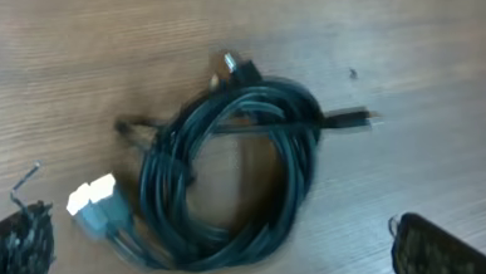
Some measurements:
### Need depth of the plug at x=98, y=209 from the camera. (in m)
0.228

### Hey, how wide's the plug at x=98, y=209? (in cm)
3.2

